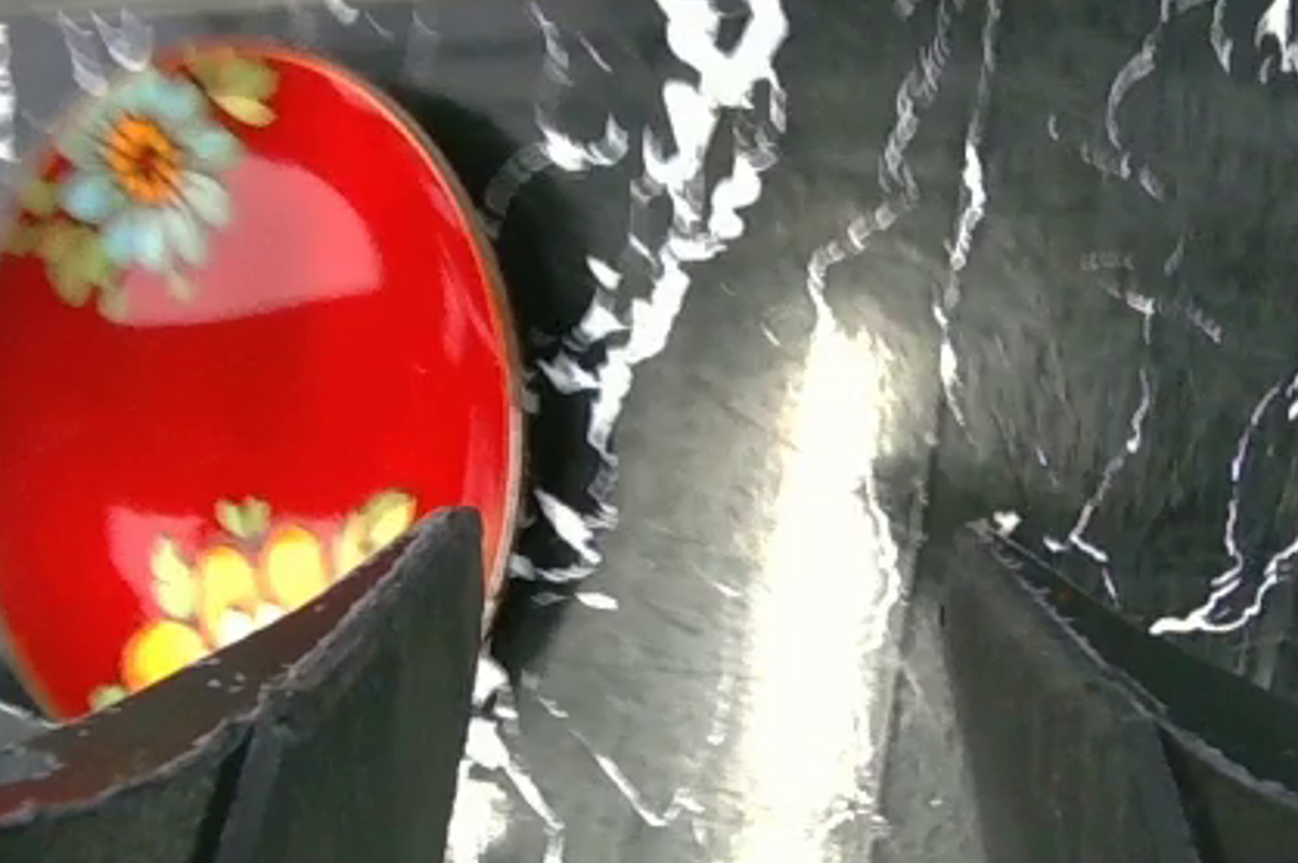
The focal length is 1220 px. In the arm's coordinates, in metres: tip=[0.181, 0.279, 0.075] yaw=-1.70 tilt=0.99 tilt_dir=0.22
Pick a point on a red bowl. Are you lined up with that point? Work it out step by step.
Red bowl: pixel (246, 358)
Going straight down, the gripper lands at: (887, 518)
Error right in the picture ≈ -0.142 m
Error up in the picture ≈ 0.033 m
Picture right, in the arm's axes = (cos(yaw), sin(yaw)) = (cos(-1.70), sin(-1.70)) = (-0.129, -0.992)
Picture up, in the arm's axes = (-sin(yaw), cos(yaw)) = (0.992, -0.129)
Move = error right × picture right + error up × picture up = -0.142 × (-0.129, -0.992) + 0.033 × (0.992, -0.129) = (0.051, 0.137) m
Goal = tip + move = (0.181, 0.279) + (0.051, 0.137) = (0.232, 0.416) m
Length of the move = √(0.051² + 0.137²) = 0.146 m
Lined up (within 0.02 m)? 0.146 ≥ 0.02, so no
